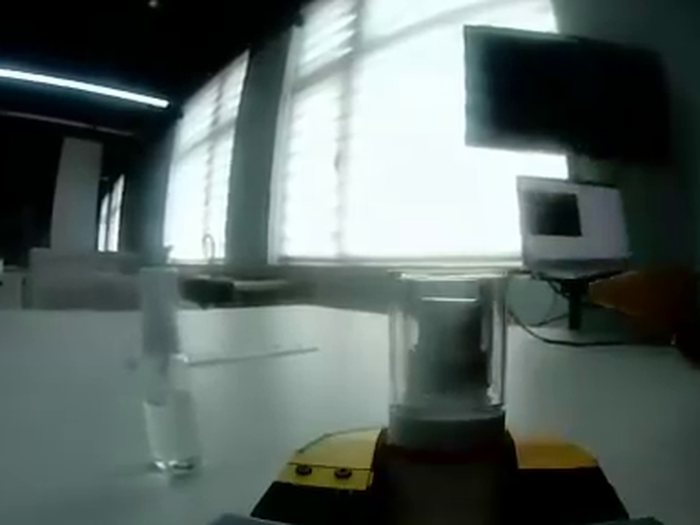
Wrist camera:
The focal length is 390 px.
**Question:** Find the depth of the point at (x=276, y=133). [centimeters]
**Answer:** 238.2 centimeters

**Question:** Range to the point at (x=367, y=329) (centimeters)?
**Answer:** 81.8 centimeters

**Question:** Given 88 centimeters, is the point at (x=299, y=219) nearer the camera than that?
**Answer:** no

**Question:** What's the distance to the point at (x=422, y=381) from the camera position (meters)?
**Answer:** 0.087 meters

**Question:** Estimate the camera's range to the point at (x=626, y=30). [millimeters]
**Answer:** 902 millimeters

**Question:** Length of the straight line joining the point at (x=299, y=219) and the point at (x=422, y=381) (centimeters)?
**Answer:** 214.3 centimeters

